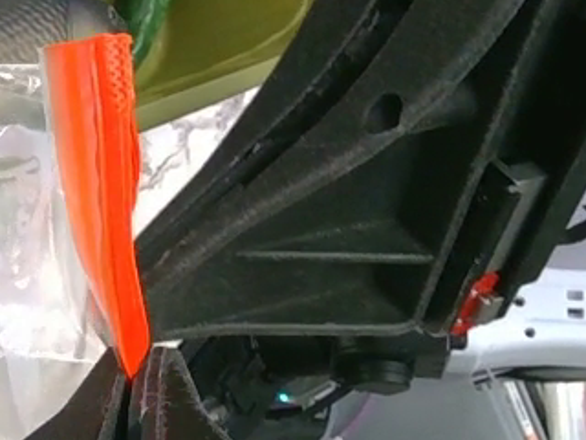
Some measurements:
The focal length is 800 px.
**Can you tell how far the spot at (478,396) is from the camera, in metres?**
0.853 metres

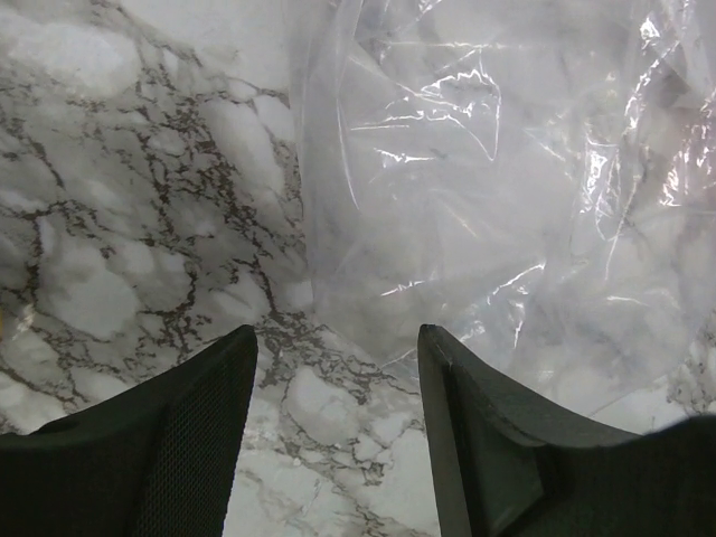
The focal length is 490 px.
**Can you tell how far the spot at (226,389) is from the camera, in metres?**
0.116 metres

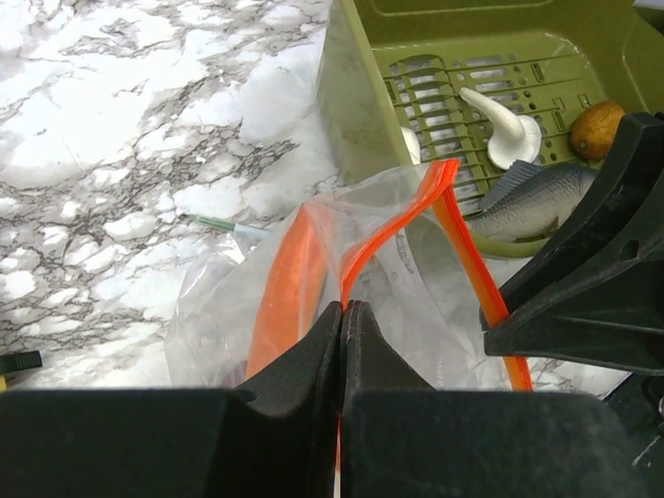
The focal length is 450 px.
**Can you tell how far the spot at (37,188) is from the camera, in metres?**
0.381 metres

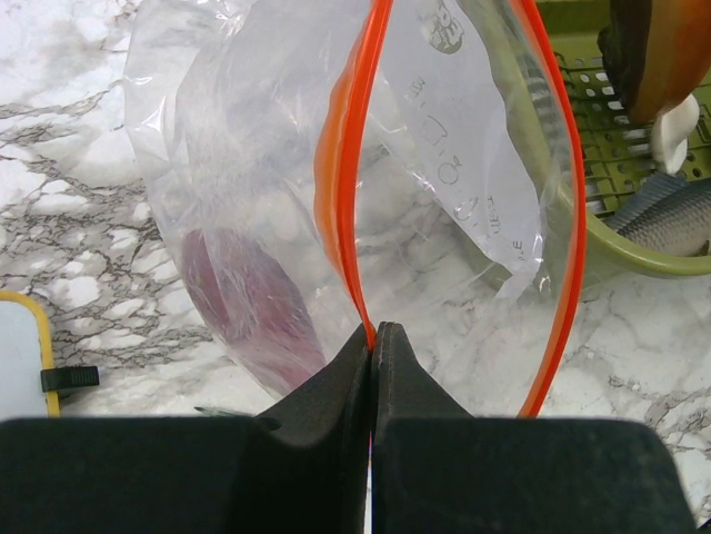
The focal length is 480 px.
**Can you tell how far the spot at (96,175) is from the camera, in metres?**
0.371 metres

